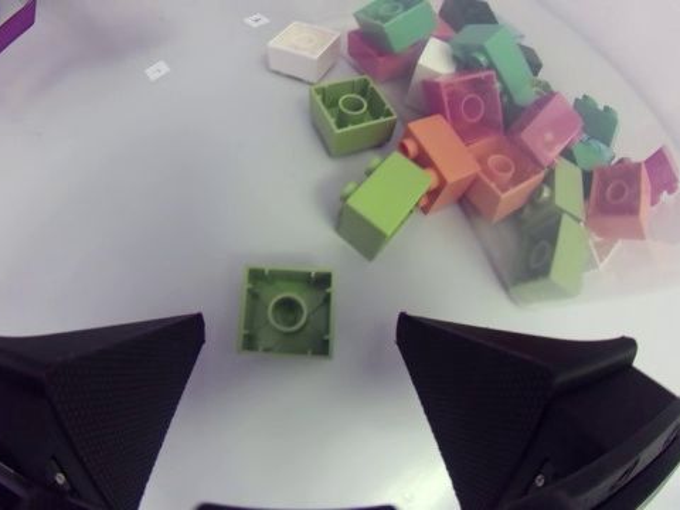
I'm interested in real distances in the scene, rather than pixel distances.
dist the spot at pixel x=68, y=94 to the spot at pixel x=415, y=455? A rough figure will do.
About 32 centimeters.
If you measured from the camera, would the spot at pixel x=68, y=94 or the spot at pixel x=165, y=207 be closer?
The spot at pixel x=165, y=207.
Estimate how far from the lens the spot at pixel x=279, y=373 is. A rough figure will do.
About 12 centimeters.
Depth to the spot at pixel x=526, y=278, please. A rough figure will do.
About 12 centimeters.
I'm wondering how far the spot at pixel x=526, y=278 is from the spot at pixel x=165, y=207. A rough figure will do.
About 17 centimeters.
